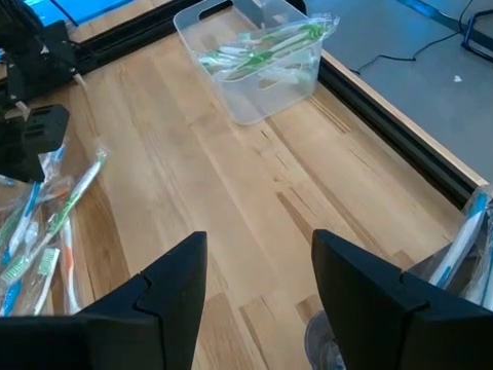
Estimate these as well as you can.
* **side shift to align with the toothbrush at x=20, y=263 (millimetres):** 249 left
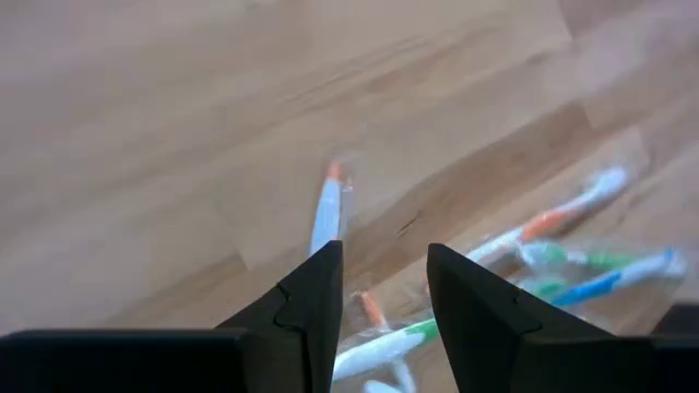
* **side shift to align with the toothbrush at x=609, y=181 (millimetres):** 195 right
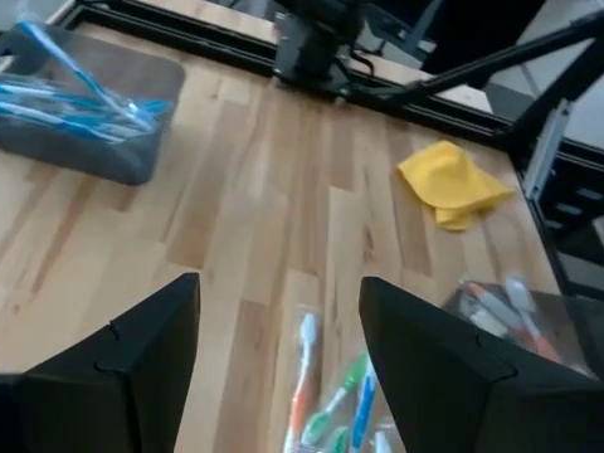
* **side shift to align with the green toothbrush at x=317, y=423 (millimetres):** 50 right
